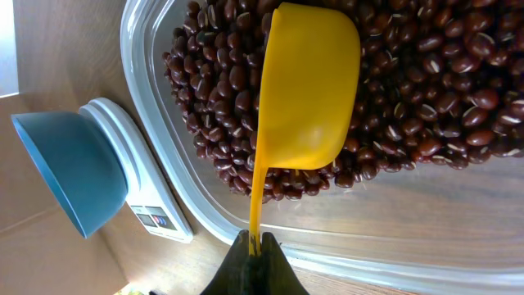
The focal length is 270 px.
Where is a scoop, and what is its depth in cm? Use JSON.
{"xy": [312, 61], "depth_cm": 8.1}
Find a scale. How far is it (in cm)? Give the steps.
Location: (150, 199)
Edges: (96, 98), (172, 239)
Size in the image = sqrt((172 - 96)^2 + (239 - 98)^2) = 160 px
Actual size ≈ 21.8 cm
Distance = focal length * actual size / size in the image = 270 * 21.8 / 160 = 36.8 cm
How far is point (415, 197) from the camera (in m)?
0.14
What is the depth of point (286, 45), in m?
0.08
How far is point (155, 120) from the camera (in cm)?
13.4
